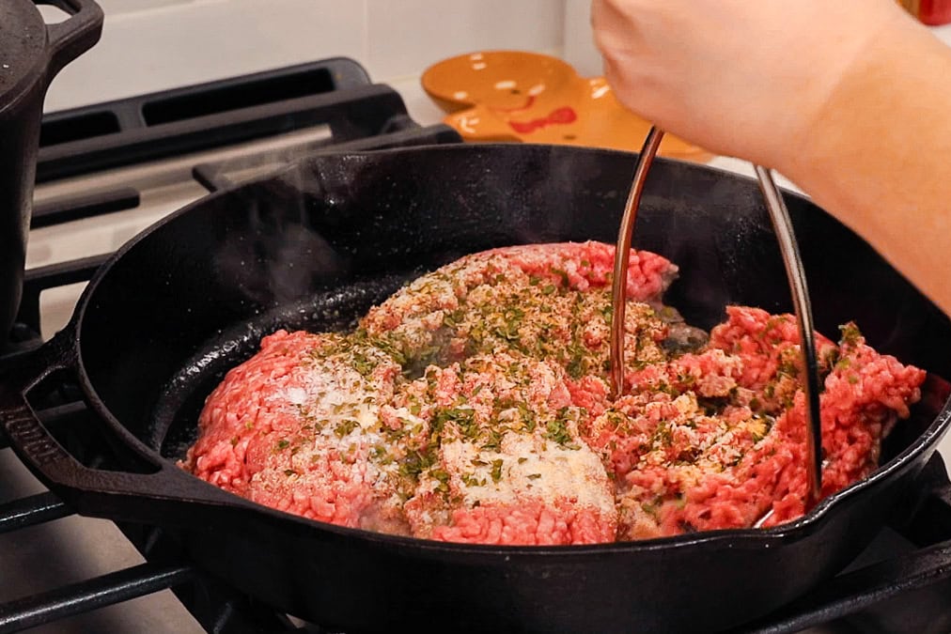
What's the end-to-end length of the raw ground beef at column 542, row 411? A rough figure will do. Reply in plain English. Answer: It measures roughly 28 cm.
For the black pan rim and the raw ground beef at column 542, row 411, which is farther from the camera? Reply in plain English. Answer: The raw ground beef is further.
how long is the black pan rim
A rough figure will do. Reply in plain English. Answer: close to 28 cm
